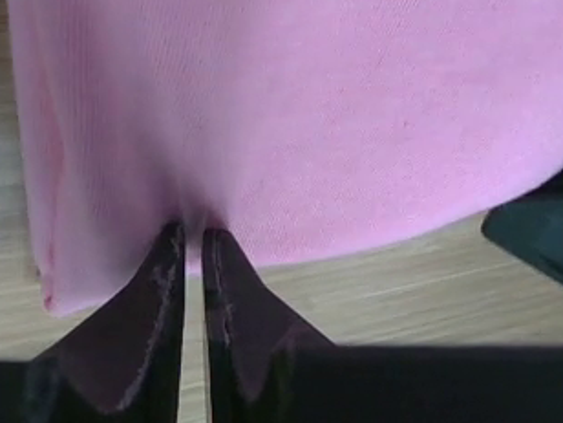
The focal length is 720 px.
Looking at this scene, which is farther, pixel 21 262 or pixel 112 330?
pixel 21 262

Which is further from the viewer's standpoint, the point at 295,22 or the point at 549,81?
the point at 549,81

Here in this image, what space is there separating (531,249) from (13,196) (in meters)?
0.12

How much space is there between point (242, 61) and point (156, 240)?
4.1cm

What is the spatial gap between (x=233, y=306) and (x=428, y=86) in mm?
58

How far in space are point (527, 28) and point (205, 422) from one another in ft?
0.59

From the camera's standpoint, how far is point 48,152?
11.5 centimetres

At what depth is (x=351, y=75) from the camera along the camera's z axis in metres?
0.12

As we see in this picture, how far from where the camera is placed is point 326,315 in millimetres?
221

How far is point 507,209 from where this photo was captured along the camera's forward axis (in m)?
0.17

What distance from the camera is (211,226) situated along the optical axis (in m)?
0.14

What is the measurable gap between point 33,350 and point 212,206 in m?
0.07

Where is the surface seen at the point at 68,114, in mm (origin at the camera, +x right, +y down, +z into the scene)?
(-32, -15, 106)

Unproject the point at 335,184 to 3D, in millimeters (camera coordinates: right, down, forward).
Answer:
(11, -6, 147)

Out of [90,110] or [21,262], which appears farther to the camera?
[21,262]

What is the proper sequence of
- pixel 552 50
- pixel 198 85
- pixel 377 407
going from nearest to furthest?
pixel 377 407
pixel 198 85
pixel 552 50

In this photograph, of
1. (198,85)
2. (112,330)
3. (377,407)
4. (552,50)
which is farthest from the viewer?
(552,50)

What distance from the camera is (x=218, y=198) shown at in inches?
5.42

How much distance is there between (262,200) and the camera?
144 millimetres

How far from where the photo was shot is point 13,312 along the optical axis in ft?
0.50

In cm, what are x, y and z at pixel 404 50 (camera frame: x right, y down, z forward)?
(2.1, -2.7, 12.1)

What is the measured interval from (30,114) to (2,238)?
3.3cm

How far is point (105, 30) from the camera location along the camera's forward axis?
97 millimetres
